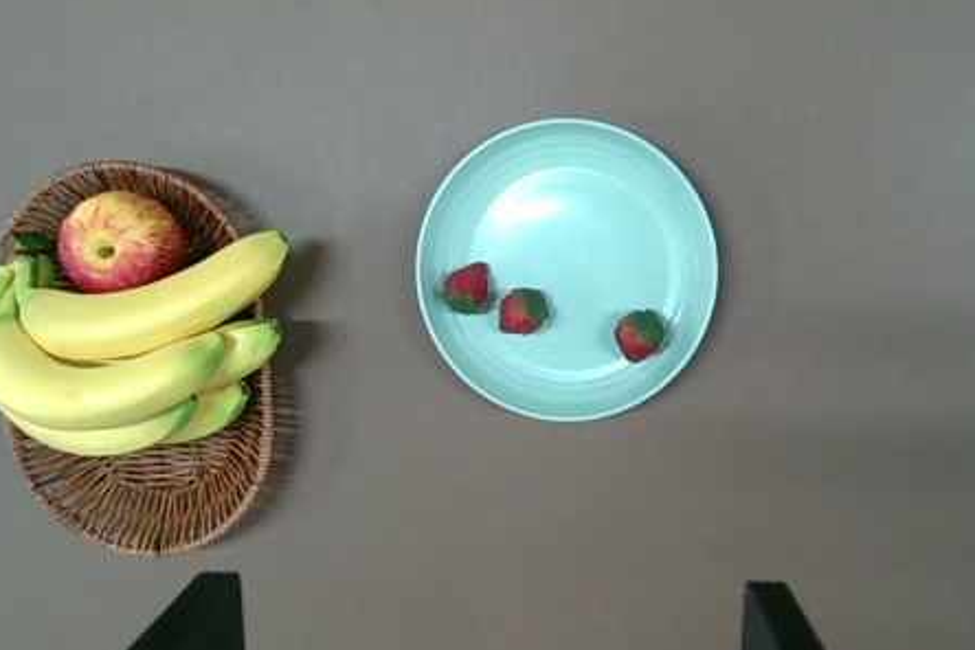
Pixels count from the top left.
Consider the pale mint-green plate at (576, 211). Is the brown wicker basket at (167, 497) to its right or its left in the image?
left
Which direction must the red strawberry at (640, 332) be moved, horizontally, to be centred in the photograph?
left
If the robot picked up the brown wicker basket at (167, 497), which way would it have to carry it in the image to reach the pale mint-green plate at (576, 211), down or up?
up
The pale mint-green plate at (576, 211) remains still. In the picture, must the red strawberry at (640, 332) travel down or up to get to it?
up
